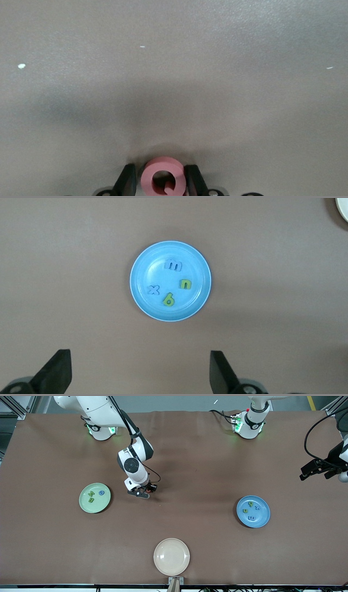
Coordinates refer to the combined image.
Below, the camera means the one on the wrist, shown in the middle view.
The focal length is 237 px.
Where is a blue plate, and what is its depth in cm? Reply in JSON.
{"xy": [141, 299], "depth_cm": 59.7}
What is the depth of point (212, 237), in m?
0.60
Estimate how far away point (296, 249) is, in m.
0.60
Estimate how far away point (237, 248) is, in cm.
60.1
